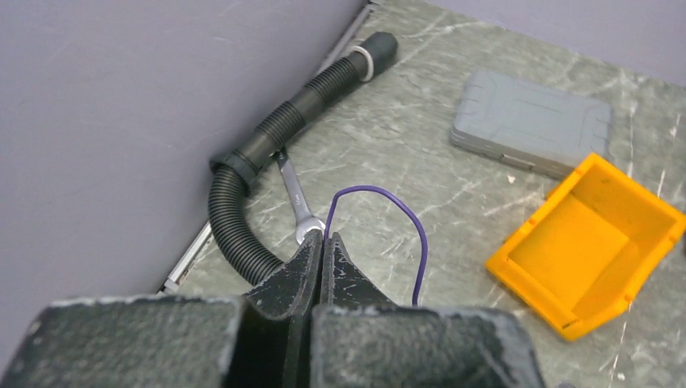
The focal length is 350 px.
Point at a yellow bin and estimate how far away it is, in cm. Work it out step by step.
Pixel: (578, 260)
Edges: (534, 310), (643, 188)
Size in pixels = sqrt((643 - 534)^2 + (310 - 188)^2) = 164 px
Actual size: about 18.5 cm
Depth = focal length * actual size / size in pixels = 350 * 18.5 / 164 = 39.5 cm
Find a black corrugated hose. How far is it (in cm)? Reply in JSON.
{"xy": [236, 166], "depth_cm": 46.0}
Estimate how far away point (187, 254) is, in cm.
48.6
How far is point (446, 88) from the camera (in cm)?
55.4
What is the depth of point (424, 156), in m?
0.51
